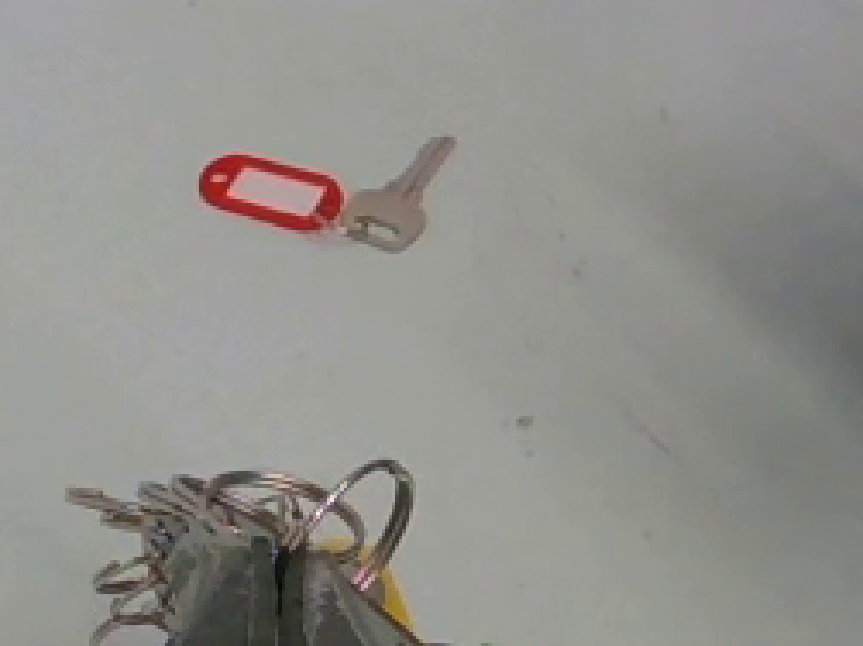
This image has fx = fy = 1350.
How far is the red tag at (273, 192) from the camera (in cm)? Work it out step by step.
Actual size ≈ 4.7 cm
Edge pixels: (205, 173), (338, 210)
Size in pixels = √((338 - 205)² + (210 - 173)²) = 138 px
Depth = focal length × actual size / size in pixels = 1350 × 4.7 / 138 = 46.0 cm
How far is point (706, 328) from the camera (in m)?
0.389
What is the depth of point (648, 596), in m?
0.340
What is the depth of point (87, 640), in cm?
34.3
